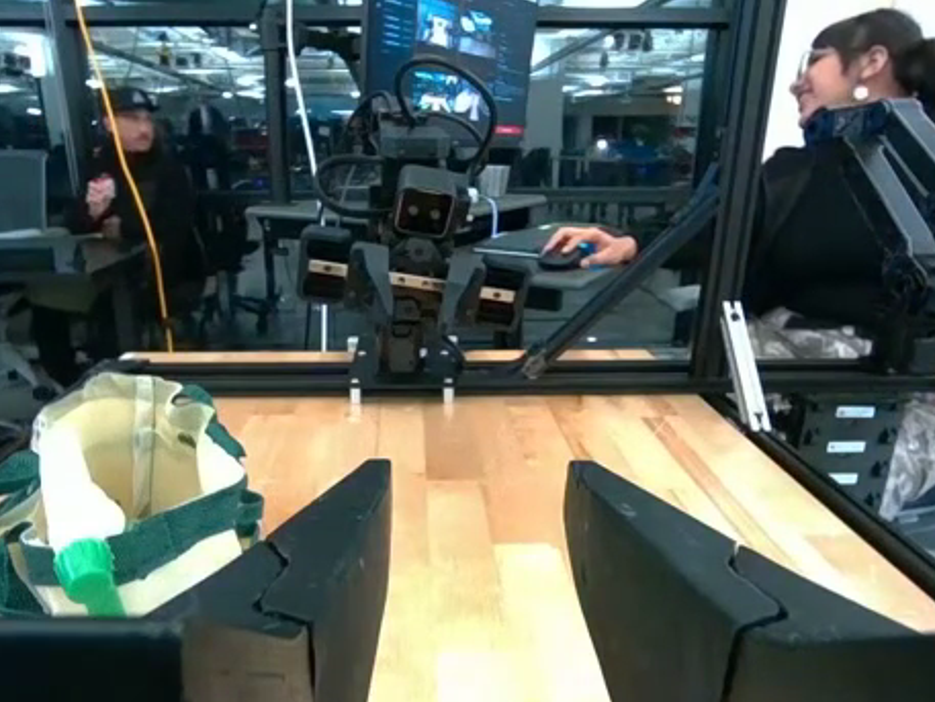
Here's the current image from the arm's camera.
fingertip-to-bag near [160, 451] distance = 13.8 inches.
